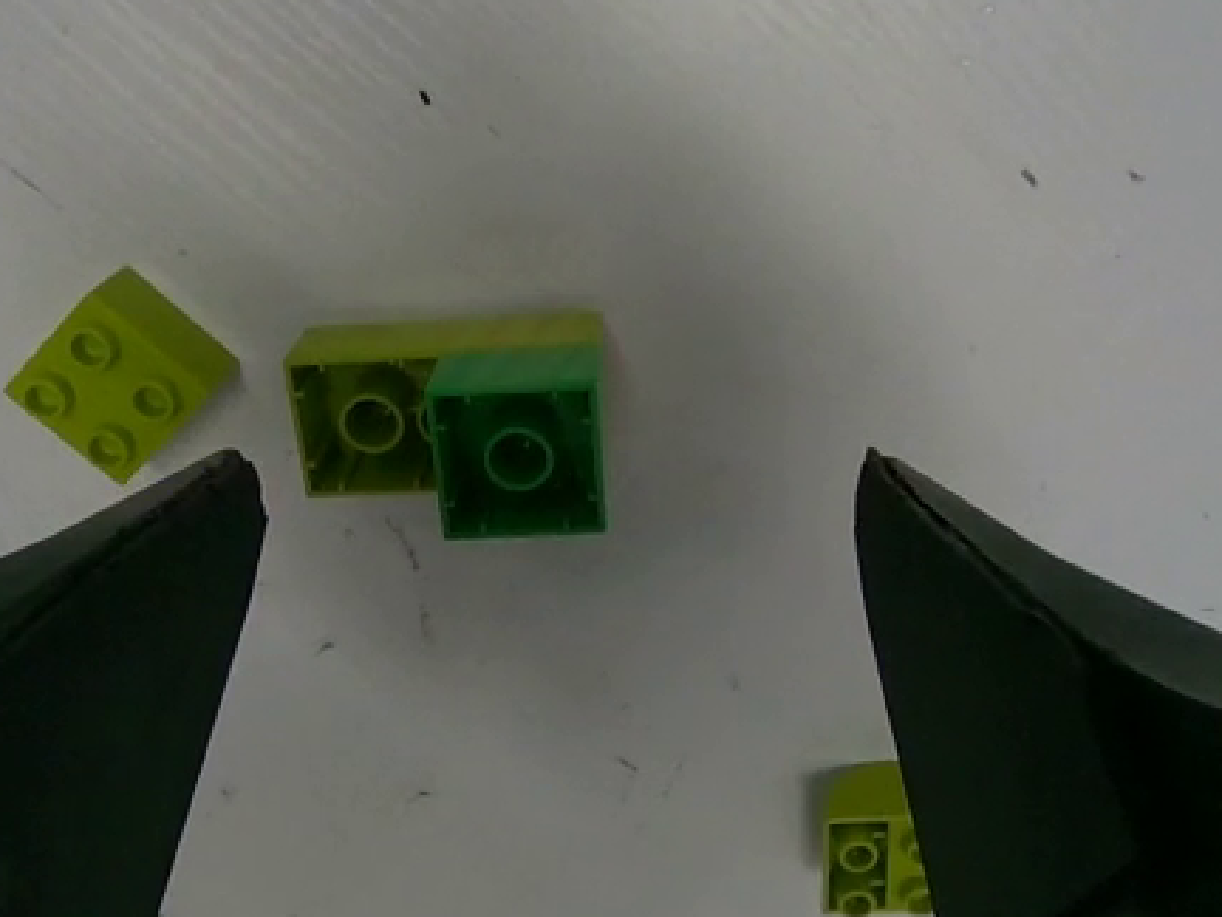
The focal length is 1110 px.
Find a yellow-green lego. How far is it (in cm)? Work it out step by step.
Position in the image: (123, 377)
Edges: (69, 441), (180, 312)
Size in the image = sqrt((180 - 69)^2 + (441 - 312)^2) = 170 px
True size ≈ 3.5 cm
Depth = focal length * true size / size in the image = 1110 * 3.5 / 170 = 22.9 cm
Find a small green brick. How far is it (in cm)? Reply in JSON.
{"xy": [360, 377], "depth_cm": 23.1}
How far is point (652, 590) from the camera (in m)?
0.27
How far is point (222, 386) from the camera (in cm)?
25.0
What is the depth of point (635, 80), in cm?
22.4
